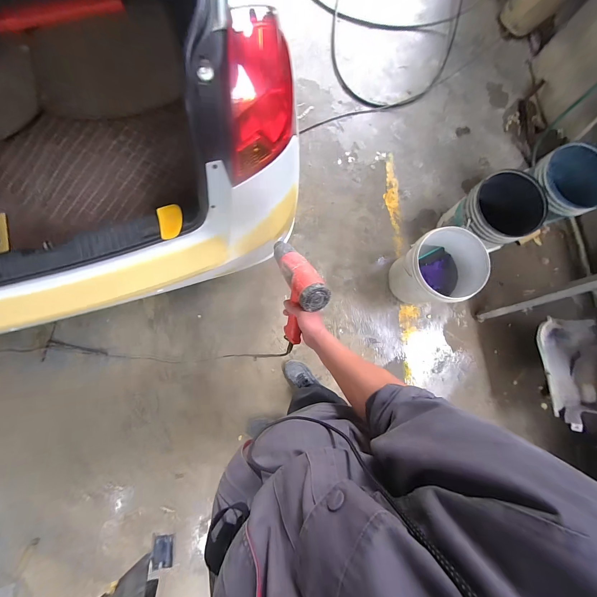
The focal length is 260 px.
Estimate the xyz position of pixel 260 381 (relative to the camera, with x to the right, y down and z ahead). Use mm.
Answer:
(-198, 436, 1347)

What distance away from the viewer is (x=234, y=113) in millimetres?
468

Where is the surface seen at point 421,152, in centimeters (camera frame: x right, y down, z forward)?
(71.8, -85.3, 150.8)

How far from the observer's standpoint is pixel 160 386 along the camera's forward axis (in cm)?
133.9

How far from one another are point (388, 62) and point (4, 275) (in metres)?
2.128

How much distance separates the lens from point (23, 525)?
1261 mm

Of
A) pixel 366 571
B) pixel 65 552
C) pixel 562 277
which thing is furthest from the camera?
pixel 562 277

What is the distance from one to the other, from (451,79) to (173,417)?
2.448m

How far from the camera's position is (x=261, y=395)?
1334mm

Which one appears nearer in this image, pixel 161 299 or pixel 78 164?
pixel 78 164

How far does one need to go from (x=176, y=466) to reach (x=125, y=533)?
0.357 m

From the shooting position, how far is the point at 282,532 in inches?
9.77

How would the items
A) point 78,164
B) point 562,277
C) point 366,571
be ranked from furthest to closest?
1. point 562,277
2. point 78,164
3. point 366,571

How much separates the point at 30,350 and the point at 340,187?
6.146 feet

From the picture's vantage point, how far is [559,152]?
1.329 m

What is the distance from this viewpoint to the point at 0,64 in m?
0.890

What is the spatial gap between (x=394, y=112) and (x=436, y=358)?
148.2cm

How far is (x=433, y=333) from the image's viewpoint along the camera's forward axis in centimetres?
143.5

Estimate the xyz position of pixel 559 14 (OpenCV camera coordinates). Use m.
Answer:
(1.460, -1.589, 1.443)

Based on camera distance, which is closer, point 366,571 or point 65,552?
point 366,571

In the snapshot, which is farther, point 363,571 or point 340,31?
point 340,31

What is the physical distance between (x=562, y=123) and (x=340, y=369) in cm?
207.1

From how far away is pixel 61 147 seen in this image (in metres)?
0.867
